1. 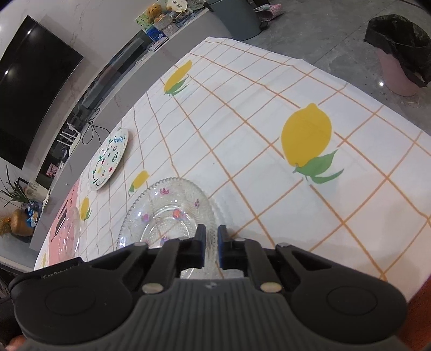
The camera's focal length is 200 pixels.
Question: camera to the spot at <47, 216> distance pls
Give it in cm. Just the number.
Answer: 149.0

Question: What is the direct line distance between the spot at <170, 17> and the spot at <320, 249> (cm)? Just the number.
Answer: 157.5

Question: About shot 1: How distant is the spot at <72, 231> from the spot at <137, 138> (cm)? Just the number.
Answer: 27.2

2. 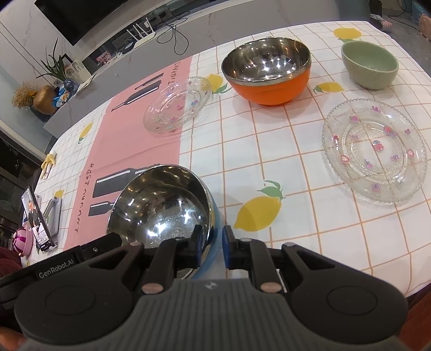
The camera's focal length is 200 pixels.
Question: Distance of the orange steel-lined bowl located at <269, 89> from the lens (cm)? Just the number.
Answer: 21.1

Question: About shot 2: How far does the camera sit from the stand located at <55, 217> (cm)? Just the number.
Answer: 38.1

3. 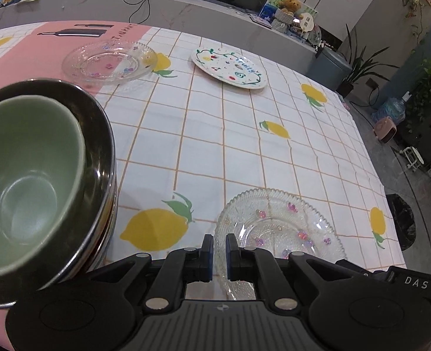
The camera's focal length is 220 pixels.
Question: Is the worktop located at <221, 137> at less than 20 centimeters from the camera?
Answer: no

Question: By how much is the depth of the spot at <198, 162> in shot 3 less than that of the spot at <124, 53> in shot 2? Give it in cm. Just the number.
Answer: 101.7

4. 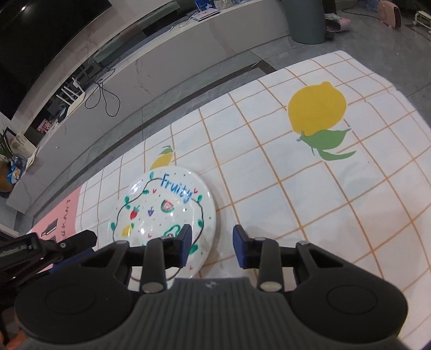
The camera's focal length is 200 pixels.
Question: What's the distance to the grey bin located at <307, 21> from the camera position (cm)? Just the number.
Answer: 74.1

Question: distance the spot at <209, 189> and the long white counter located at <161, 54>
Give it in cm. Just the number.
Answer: 107.3

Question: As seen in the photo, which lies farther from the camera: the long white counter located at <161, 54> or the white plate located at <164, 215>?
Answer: long white counter

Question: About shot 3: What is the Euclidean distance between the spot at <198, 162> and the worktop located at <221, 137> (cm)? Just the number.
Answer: 5.0

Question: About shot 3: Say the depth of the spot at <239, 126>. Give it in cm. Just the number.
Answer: 27.7

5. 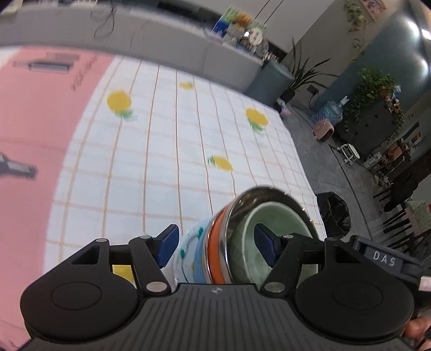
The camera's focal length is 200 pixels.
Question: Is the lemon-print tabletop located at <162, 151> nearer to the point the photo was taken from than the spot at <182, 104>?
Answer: yes

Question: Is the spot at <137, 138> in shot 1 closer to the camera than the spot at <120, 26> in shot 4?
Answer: yes

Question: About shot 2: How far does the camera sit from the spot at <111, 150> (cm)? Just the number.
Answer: 38.9

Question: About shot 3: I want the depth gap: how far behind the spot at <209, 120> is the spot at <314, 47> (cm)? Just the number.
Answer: 105.1

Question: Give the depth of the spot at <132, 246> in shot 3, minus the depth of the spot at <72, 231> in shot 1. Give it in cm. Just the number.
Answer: -22.6

